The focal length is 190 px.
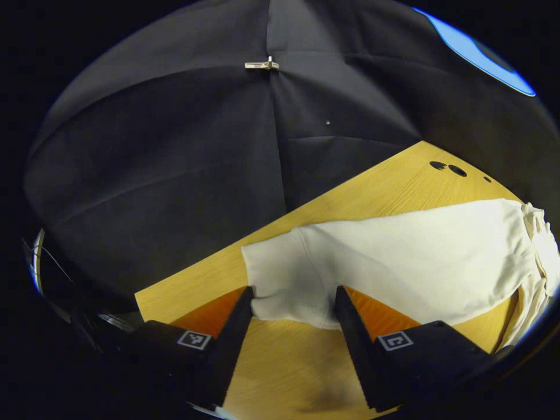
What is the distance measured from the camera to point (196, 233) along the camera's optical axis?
0.557m

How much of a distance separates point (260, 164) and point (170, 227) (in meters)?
0.353

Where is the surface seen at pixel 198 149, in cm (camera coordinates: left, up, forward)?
(21.3, 17.7, 42.9)

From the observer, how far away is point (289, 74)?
38.2 cm

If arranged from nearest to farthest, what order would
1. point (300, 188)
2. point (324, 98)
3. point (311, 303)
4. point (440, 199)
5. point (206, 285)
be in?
point (311, 303), point (206, 285), point (440, 199), point (324, 98), point (300, 188)

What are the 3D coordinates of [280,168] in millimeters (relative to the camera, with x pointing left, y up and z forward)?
(0, 148, 569)

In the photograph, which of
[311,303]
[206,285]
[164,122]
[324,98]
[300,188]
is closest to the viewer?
[311,303]

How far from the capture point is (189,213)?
514 mm

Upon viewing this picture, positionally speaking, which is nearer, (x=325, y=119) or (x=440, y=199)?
(x=440, y=199)

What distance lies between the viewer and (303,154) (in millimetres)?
528

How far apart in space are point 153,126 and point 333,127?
18.99 inches

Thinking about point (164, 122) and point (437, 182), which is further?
point (164, 122)

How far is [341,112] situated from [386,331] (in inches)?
21.47

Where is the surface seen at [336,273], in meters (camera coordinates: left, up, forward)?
(-0.051, -0.066, 0.155)

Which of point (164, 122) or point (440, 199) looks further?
point (164, 122)

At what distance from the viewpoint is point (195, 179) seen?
0.470m

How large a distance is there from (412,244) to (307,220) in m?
0.131

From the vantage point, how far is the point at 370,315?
0.087 meters

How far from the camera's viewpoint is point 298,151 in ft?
1.722

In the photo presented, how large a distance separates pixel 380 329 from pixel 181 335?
103 millimetres

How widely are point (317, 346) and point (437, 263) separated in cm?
15.7

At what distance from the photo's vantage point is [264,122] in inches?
18.35

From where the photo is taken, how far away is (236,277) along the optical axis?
16.4 cm
